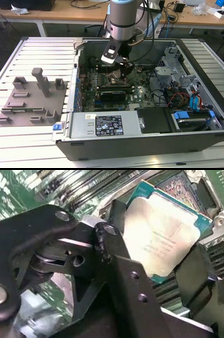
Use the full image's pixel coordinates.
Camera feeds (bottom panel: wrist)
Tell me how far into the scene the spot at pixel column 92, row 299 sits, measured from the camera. Somewhere near 0.094 m.
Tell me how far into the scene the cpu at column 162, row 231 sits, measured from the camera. Somewhere near 0.141 m.
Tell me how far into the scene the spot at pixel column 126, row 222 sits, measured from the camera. Somewhere near 0.140 m.
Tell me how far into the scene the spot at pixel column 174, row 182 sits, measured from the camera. Somewhere near 0.184 m.
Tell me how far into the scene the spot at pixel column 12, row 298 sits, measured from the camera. Somewhere near 0.065 m.
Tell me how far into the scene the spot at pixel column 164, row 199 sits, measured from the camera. Somewhere near 0.134 m.
